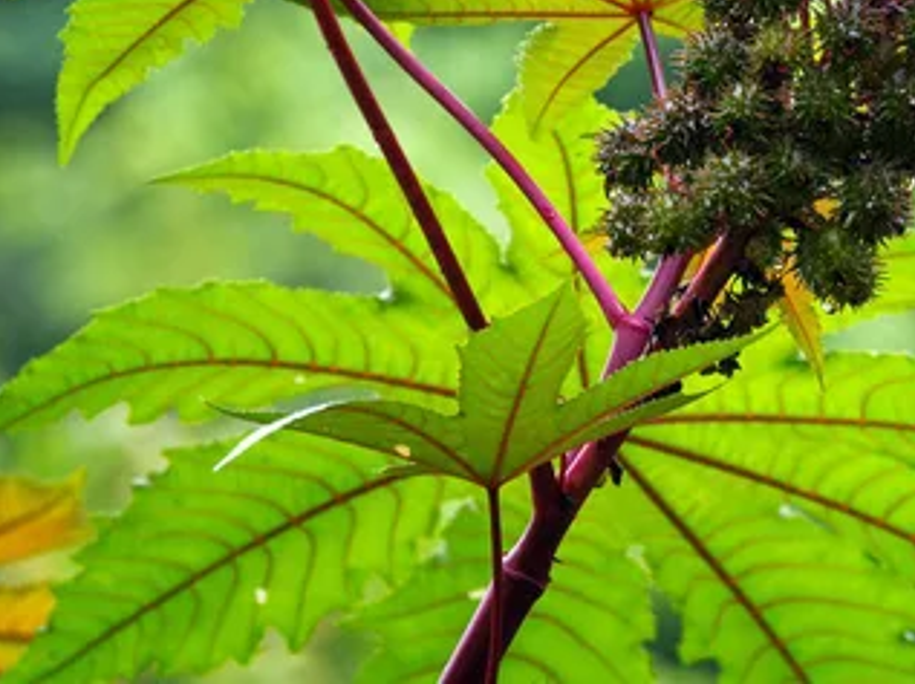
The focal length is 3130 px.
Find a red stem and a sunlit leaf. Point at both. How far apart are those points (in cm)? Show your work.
Red stem: pixel (356, 70), depth ≈ 82.4 cm
Sunlit leaf: pixel (512, 399), depth ≈ 74.9 cm
Gap across the image ≈ 9.2 cm
Depth gap = 82.4 − 74.9 = 7.5 cm
Total distance = √(gap across the image² + depth gap²) = √(9.2² + 7.5²) = 11.9 cm
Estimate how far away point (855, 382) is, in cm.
91.7
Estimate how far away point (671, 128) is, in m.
0.818
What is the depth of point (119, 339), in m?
0.884
